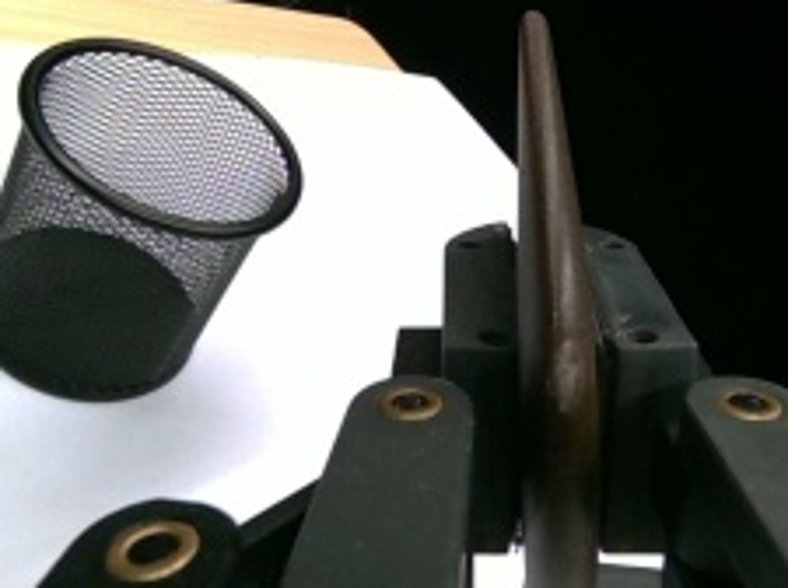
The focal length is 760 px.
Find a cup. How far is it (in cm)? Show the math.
Position in the image: (155, 176)
Endpoints: (90, 399), (181, 58)
Apparent size = √((181 − 90)² + (399 − 58)²) = 353 px
Real size ≈ 12.7 cm
Depth = focal length × real size ÷ apparent size = 760 × 12.7 ÷ 353 = 27.3 cm
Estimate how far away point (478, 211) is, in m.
0.538
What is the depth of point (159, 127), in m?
0.281
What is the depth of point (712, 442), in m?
0.070
